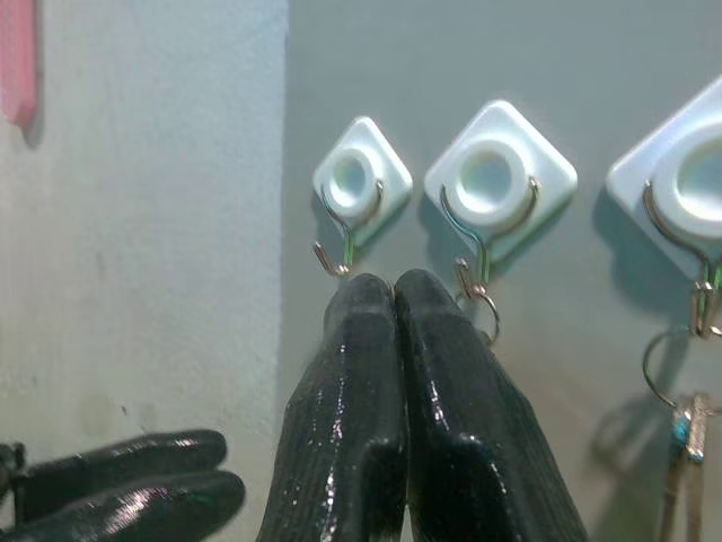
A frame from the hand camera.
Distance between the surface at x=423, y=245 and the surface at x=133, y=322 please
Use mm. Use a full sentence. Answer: Between the surface at x=423, y=245 and the surface at x=133, y=322, the distance is 259 mm.
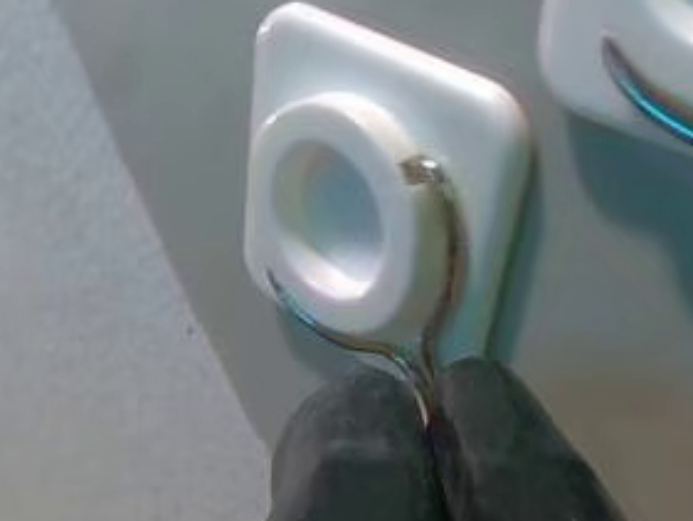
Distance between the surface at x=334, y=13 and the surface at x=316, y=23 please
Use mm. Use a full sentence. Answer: Between the surface at x=334, y=13 and the surface at x=316, y=23, the distance is 3 mm.
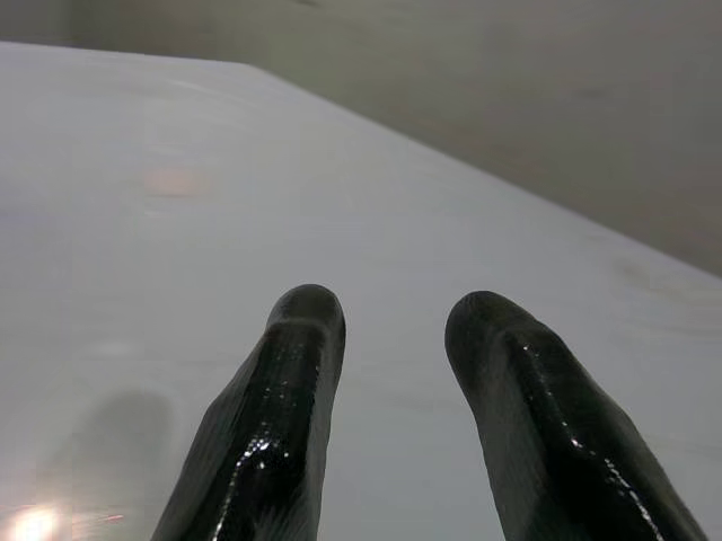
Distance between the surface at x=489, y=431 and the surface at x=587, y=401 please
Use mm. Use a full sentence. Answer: Between the surface at x=489, y=431 and the surface at x=587, y=401, the distance is 24 mm.
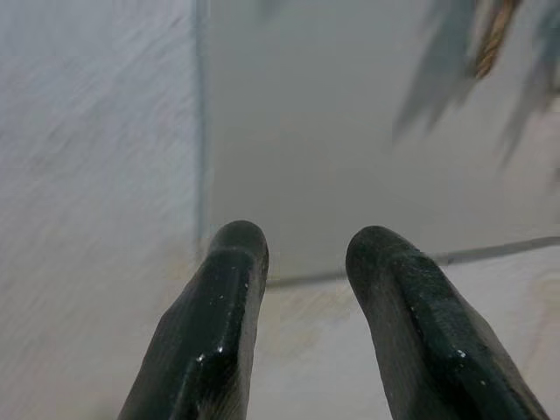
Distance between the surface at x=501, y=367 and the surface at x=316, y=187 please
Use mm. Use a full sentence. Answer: Between the surface at x=501, y=367 and the surface at x=316, y=187, the distance is 116 mm.
